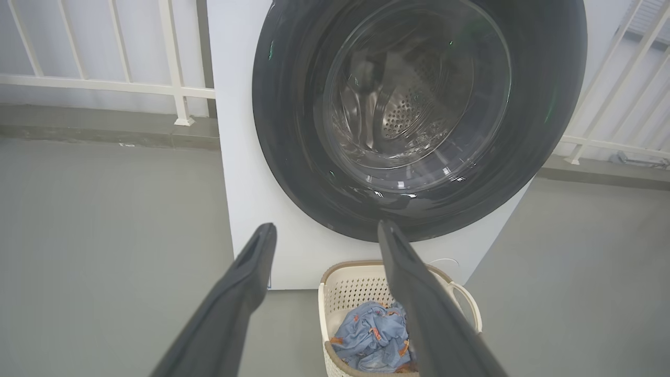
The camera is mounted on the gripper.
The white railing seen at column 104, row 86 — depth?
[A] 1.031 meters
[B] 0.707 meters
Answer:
[A] 1.031 meters
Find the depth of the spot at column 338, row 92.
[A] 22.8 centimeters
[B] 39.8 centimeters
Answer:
[B] 39.8 centimeters
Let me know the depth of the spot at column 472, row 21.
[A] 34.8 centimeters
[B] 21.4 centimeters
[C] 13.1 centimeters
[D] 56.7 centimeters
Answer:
[A] 34.8 centimeters
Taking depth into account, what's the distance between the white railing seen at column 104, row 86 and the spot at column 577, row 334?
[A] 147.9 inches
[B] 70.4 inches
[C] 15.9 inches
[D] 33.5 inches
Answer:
[B] 70.4 inches
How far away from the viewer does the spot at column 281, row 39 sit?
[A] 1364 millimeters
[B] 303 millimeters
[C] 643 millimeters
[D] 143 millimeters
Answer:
[B] 303 millimeters
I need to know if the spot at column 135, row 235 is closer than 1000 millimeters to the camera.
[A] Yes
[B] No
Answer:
[A] Yes
